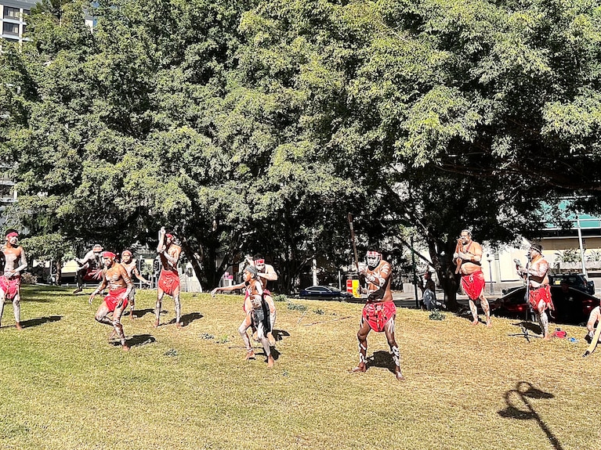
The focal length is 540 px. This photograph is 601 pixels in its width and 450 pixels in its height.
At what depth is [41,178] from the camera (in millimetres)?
24913

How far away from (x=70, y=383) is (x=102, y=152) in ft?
51.1

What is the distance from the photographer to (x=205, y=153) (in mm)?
21412

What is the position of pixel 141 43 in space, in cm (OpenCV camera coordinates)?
(-702, -803, 2379)

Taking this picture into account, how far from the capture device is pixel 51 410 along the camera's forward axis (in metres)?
7.55

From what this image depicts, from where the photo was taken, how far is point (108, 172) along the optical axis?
2129 centimetres

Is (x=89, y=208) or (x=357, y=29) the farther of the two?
(x=89, y=208)

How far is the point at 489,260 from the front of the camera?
47.3 metres

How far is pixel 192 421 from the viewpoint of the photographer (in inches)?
296

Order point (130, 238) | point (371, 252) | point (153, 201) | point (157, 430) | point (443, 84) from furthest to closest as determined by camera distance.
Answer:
point (130, 238) > point (153, 201) > point (443, 84) > point (371, 252) > point (157, 430)

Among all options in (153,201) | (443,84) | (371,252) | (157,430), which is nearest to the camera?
(157,430)

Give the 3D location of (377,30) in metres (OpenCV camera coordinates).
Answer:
(2.10, -5.31, 14.64)

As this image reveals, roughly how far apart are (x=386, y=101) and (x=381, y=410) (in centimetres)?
795

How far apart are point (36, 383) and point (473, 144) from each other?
498 inches

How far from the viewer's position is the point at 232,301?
61.8ft

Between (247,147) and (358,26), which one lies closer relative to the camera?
(358,26)

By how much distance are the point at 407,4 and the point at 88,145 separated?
14.2m

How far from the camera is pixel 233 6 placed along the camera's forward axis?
25.2 metres

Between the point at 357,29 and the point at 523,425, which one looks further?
the point at 357,29

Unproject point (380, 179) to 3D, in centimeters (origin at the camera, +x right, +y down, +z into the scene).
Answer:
(298, -169, 1996)

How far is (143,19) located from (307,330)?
18326mm

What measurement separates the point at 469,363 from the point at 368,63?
787 cm

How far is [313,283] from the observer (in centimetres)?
5855
